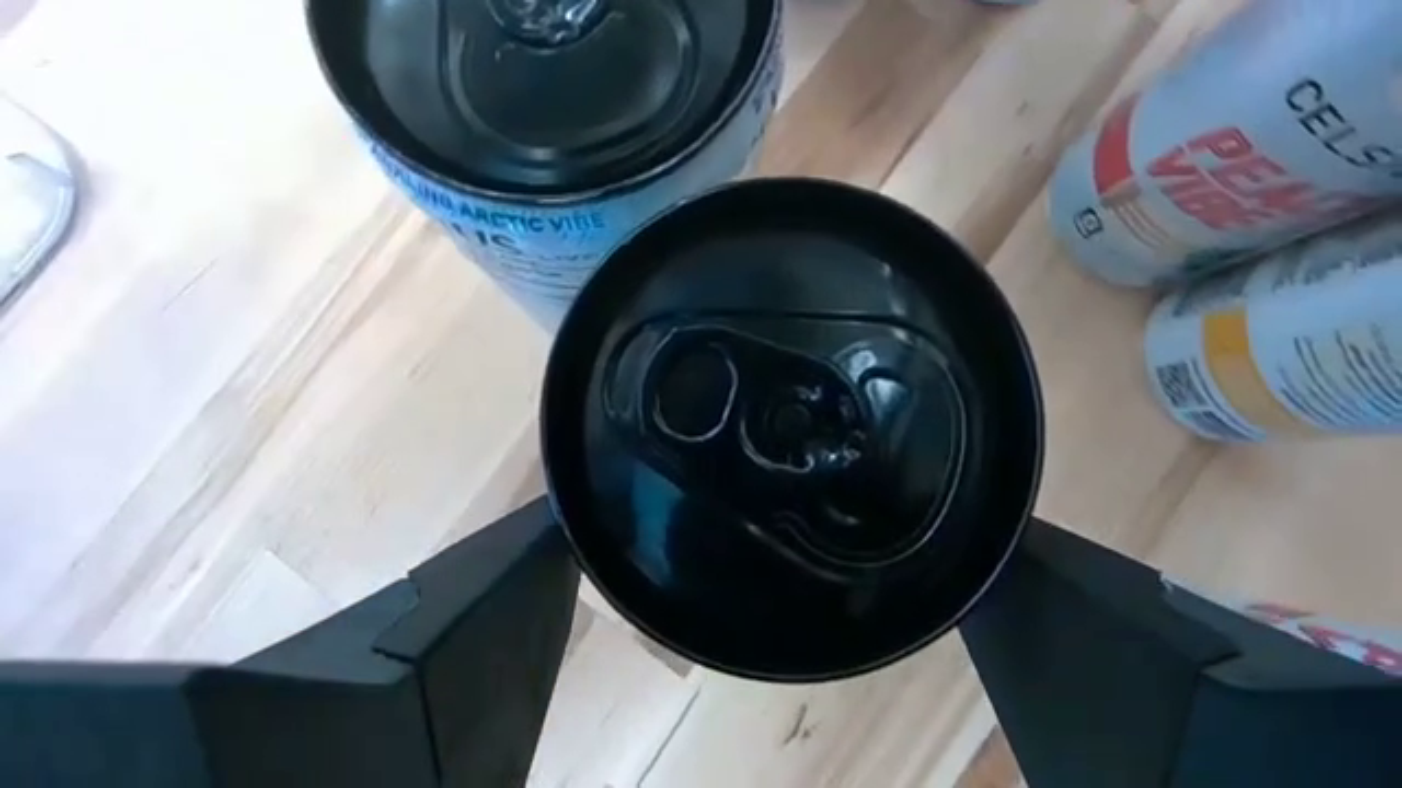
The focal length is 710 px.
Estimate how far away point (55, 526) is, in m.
0.223
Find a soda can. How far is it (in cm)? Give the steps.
Position in the image: (1273, 342)
Opposite edges: (1271, 254), (1283, 435)
Size in the image = sqrt((1283 - 1271)^2 + (435 - 254)^2) = 181 px
Physical size: about 5.1 cm
Depth = focal length * physical size / size in the image = 710 * 5.1 / 181 = 20.0 cm
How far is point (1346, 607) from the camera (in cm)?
22.8
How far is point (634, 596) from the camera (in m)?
0.088
